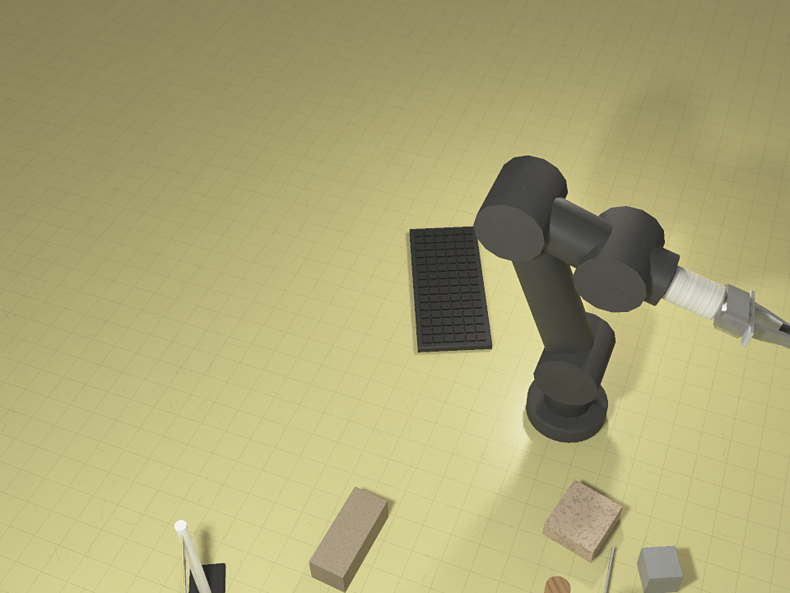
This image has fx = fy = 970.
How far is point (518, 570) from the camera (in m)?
1.415
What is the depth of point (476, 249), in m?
1.842
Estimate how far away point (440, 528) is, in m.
1.464
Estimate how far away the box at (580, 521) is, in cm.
147.0
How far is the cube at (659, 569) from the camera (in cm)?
134.0
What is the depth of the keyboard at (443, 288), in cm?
177.4
